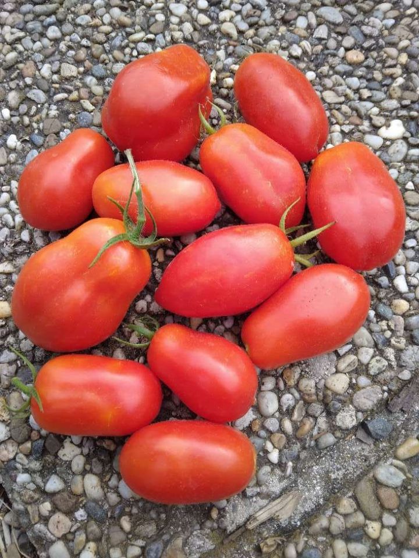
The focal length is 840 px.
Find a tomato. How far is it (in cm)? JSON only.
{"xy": [79, 288], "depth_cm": 42.0}
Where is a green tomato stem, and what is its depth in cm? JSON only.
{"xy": [128, 221], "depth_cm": 41.9}
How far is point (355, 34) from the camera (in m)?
0.513
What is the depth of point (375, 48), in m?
0.512
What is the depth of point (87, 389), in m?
0.426
